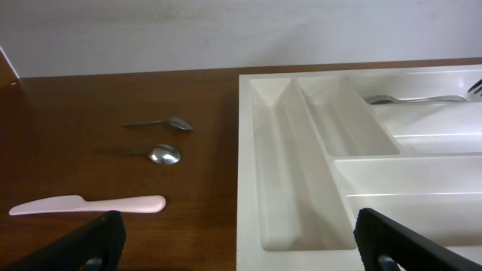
Q1. How far off are the gripper fingertips from the white plastic knife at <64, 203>?
A1. 11.0 inches.

Q2. how far is the hand from the spoon at <175, 120> at the finger tips
A2. 12.8 inches.

